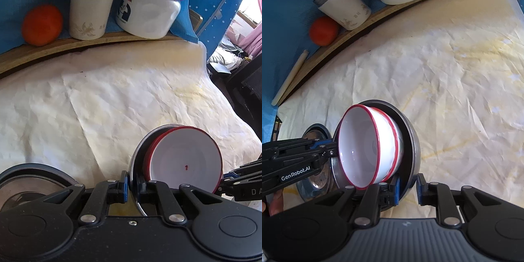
Input: How far from pixel (523, 199) is the paper-covered worktop seen at (477, 89)?
(A) 38.9 centimetres
(B) 14.2 centimetres
(C) 19.9 centimetres
(D) 27.8 centimetres
Output: (B)
Input: Kindly provide the distance between pixel (490, 91) and pixel (432, 44).
(A) 21.5 centimetres
(B) 12.8 centimetres
Output: (B)
Input: If I'm looking through this camera, how far away is pixel (490, 91)?
(A) 15.7 centimetres
(B) 10.9 centimetres
Output: (A)
